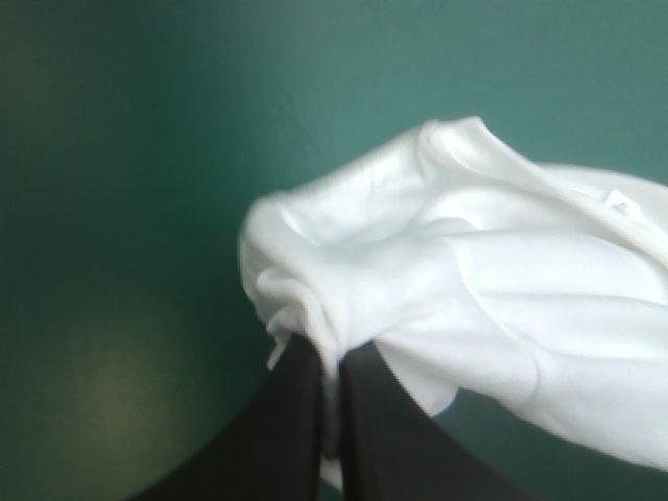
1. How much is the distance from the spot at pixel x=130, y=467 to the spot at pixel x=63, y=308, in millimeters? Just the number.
97
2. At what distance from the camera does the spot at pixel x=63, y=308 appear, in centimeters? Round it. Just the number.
29
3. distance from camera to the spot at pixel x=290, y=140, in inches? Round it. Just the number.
12
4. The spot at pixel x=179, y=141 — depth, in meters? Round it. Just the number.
0.29
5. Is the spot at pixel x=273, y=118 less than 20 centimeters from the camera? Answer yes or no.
no
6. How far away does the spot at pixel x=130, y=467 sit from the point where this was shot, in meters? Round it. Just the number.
0.29
